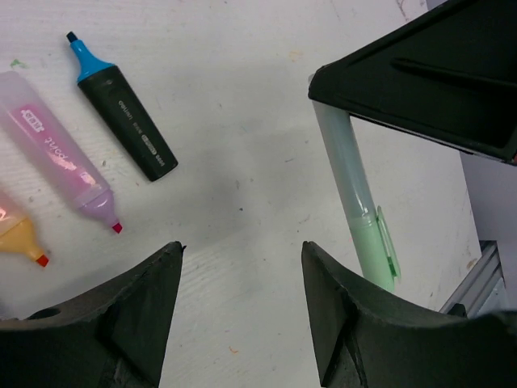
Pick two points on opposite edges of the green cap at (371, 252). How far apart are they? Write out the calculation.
Real size ≈ 1.8 cm
Endpoints: (357, 257), (392, 247)
Apparent size = sqrt((392 - 357)^2 + (257 - 247)^2) = 36 px
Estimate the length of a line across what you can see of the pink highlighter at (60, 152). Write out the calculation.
Real size ≈ 2.6 cm
Endpoints: (38, 170), (74, 141)
Apparent size = sqrt((74 - 38)^2 + (170 - 141)^2) = 46 px
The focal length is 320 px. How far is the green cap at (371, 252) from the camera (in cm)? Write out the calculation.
Distance from the camera = focal length * real size / apparent size = 320 * 1.8 / 36 = 16.0 cm
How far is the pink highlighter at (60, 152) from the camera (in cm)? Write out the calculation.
Distance from the camera = focal length * real size / apparent size = 320 * 2.6 / 46 = 18.1 cm
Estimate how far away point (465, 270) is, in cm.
52.1
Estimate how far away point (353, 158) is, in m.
0.15
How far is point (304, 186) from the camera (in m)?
0.31
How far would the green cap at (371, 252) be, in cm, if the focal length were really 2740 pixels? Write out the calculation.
Distance from the camera = focal length * real size / apparent size = 2740 * 1.8 / 36 = 137.0 cm
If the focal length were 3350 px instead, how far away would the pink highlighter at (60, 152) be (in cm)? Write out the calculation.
Distance from the camera = focal length * real size / apparent size = 3350 * 2.6 / 46 = 189.3 cm
